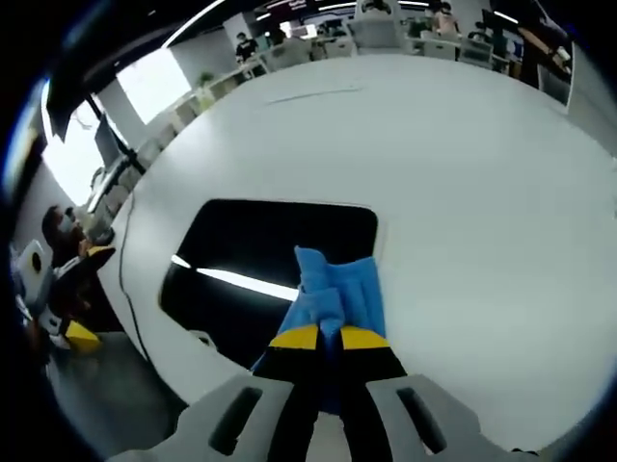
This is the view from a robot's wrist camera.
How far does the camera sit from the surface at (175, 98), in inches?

Approx. 118.5 inches

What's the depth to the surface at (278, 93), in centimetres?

Approx. 47.0 centimetres

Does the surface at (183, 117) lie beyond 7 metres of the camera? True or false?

False

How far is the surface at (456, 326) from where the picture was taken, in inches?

Approx. 4.3 inches

